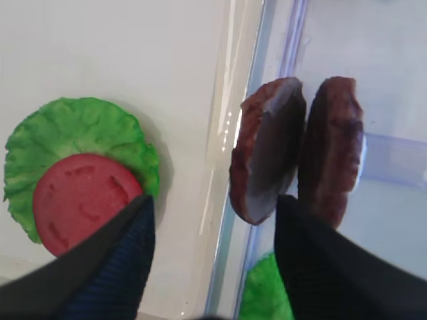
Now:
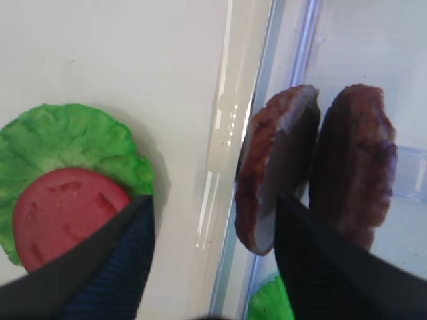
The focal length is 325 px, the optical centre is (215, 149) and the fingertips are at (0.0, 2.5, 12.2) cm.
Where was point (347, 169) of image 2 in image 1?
[324, 145]
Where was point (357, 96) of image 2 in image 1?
[332, 84]
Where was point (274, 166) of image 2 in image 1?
[262, 143]
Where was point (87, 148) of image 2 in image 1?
[100, 137]
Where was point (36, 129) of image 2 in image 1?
[54, 119]
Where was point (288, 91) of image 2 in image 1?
[275, 81]
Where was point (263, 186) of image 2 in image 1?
[252, 158]
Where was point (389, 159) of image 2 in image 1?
[356, 133]
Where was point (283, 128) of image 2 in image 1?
[269, 110]
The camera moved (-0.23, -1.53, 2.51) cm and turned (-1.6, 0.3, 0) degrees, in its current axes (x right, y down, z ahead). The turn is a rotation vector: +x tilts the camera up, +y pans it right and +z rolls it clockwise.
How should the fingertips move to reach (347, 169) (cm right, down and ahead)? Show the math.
Match in image 1: (324, 145)
Lens distortion: small
With the camera's turn undone = (324, 145) rotated by (1.6, -0.3, 0) degrees = (322, 136)
Shift in y = 136 − 169 = -33 px
Pixels from centre = 136 − 149 = -13 px
Depth = (focal length × move down − pixels from centre × move ahead) / shift = (325 × (-1.53) − (-13) × 2.51) / (-33) = (-497.25 − (-32.63)) / (-33) = -464.62 / (-33) = 14.1 cm
Right of the camera = (x − centre x) × depth / focal length = (347 − 215) × 14.1 / 325 = 5.7 cm
Down from the camera = (y − centre y) × depth / focal length = (169 − 149) × 14.1 / 325 = 0.9 cm
From the fingertips = (right, down, depth) − fingertips = (5.7, 0.9, 14.1) − (0.0, 2.5, 12.2) = (5.7, -1.6, 1.9) cm
Between the fingers? no
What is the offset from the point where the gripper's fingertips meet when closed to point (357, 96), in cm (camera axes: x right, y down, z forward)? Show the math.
Match in image 1: (332, 84)
Lens distortion: small
With the camera's turn undone = (332, 84) rotated by (1.6, -0.3, 0) degrees = (331, 75)
Shift in x = 331 − 357 = -26 px
Pixels from centre = 331 − 215 = 116 px
Depth = (focal length × move right − pixels from centre × move ahead) / shift = (325 × (-0.23) − 116 × 2.51) / (-26) = (-74.75 − 291.16) / (-26) = -365.91 / (-26) = 14.1 cm
Right of the camera = (x − centre x) × depth / focal length = (357 − 215) × 14.1 / 325 = 6.2 cm
Down from the camera = (y − centre y) × depth / focal length = (96 − 149) × 14.1 / 325 = -2.3 cm
From the fingertips = (right, down, depth) − fingertips = (6.2, -2.3, 14.1) − (0.0, 2.5, 12.2) = (6.2, -4.8, 1.9) cm
Between the fingers? no
